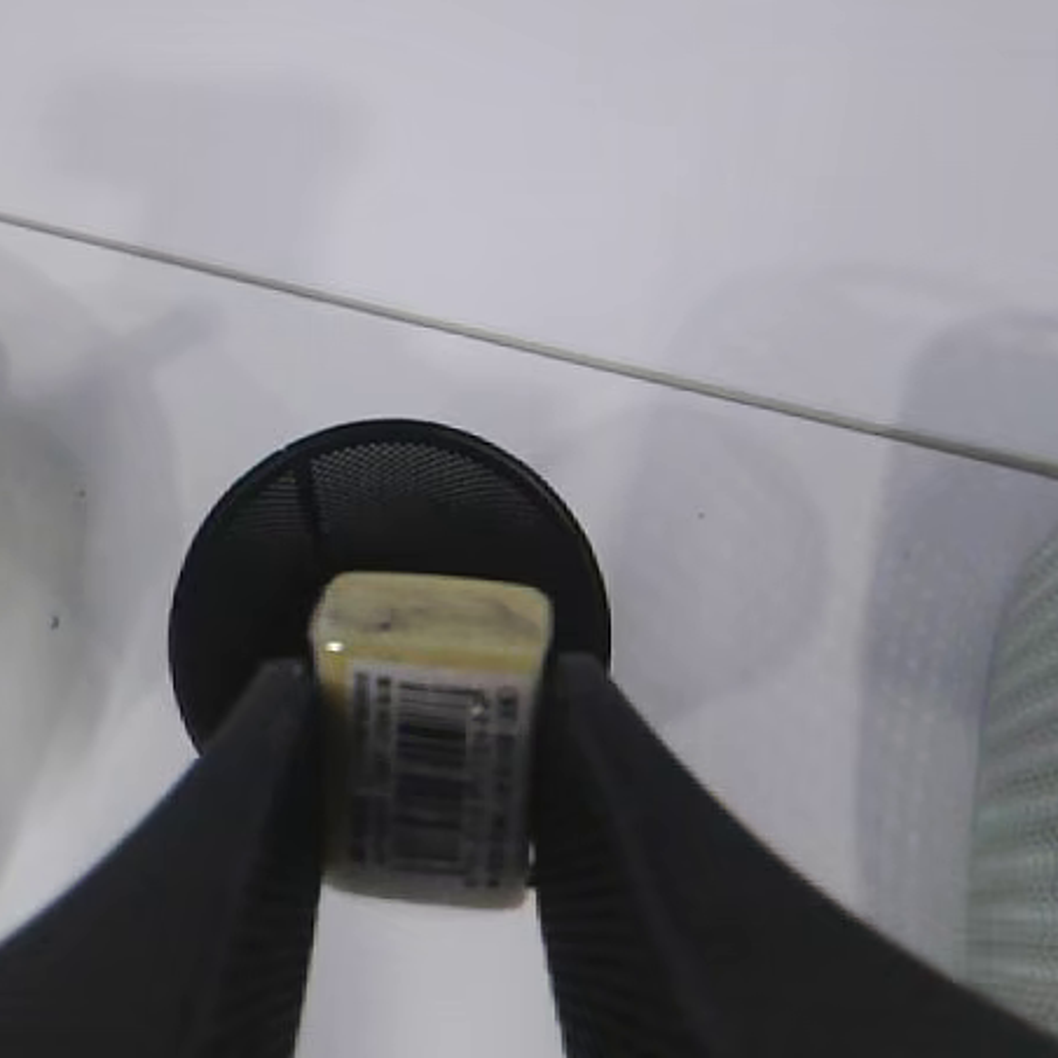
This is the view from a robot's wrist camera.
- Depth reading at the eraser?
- Somewhere near 0.107m.
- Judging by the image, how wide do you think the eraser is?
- It's about 0.019m across.
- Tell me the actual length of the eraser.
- That's around 0.032m.
